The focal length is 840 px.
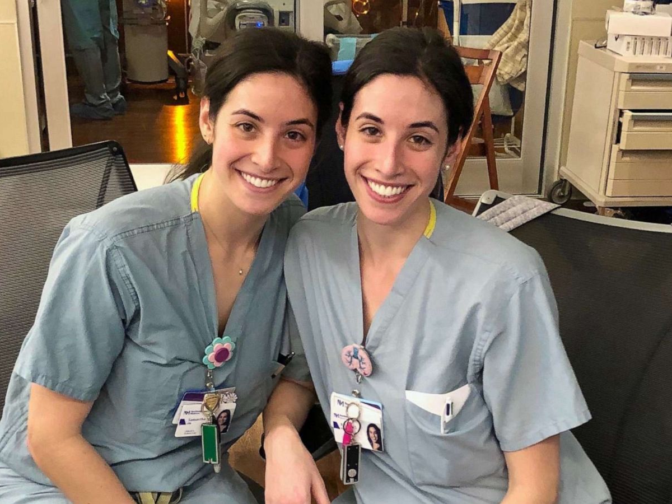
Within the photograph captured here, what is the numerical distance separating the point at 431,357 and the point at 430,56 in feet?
1.41

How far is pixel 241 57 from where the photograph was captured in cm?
123

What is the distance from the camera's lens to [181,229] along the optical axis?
1.27 meters

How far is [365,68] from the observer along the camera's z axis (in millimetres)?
1213

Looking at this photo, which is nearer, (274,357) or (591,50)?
(274,357)

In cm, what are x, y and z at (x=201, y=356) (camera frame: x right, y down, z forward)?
(-21, 16, 128)

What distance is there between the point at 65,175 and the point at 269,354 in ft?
1.80

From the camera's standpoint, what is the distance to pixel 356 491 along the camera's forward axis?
1.36 m

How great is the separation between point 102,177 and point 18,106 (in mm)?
2559

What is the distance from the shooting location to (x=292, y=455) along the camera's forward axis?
1.29 meters

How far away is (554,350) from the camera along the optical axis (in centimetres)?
118

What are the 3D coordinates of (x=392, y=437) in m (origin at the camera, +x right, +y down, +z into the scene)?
(0.08, 0.28, 1.26)

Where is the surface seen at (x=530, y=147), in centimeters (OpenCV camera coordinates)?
(100, -54, 435)

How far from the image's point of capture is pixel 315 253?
1.34 metres

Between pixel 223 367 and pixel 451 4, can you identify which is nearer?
pixel 223 367

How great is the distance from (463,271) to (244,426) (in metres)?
0.47

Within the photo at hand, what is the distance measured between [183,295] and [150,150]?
3217mm

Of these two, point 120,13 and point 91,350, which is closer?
point 91,350

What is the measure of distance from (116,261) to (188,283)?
0.41ft

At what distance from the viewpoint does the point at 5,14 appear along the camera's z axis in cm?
379

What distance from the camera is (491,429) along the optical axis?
1.25m
